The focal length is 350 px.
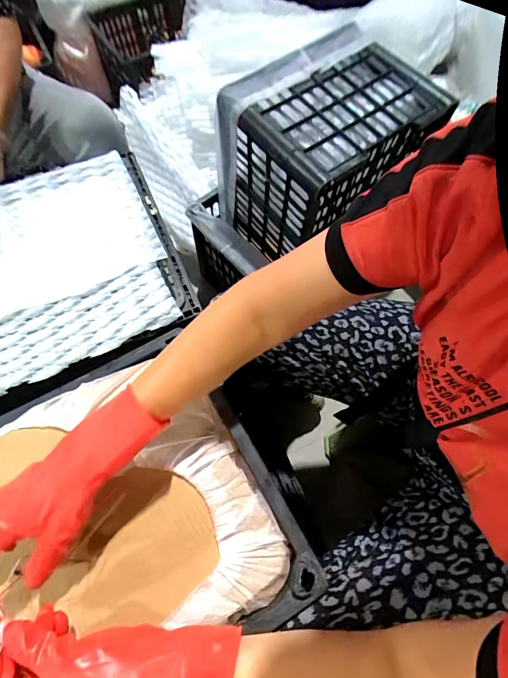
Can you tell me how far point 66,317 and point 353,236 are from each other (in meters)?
0.456

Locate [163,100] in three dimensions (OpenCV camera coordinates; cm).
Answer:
(-26.7, -70.2, 103.7)

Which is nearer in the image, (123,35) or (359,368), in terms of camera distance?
(359,368)

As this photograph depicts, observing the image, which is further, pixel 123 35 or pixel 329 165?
pixel 123 35

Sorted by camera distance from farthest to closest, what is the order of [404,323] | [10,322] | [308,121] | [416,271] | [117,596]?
[308,121] → [10,322] → [404,323] → [117,596] → [416,271]

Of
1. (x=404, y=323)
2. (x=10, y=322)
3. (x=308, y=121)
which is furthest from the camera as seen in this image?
(x=308, y=121)

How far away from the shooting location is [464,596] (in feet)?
1.142

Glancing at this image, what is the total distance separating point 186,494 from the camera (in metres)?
0.381

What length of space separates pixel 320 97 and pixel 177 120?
51.5cm

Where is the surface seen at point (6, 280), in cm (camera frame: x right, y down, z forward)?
(-40.1, -9.4, 57.0)

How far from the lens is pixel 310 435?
90.6 cm

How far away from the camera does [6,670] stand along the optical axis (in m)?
0.269

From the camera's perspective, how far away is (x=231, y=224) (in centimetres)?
88.2

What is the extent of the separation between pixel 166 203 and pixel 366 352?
0.793 metres

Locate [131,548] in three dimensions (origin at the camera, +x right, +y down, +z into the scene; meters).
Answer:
(-0.125, 0.214, 0.360)

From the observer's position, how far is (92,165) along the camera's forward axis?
65.8cm

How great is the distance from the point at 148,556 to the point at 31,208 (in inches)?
24.17

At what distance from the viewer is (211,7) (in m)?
0.927

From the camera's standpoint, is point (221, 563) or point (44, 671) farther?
point (221, 563)

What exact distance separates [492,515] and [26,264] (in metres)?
0.704

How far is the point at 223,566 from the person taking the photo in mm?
351

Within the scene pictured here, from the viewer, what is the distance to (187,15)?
1.001m

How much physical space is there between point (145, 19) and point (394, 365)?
60.98 inches
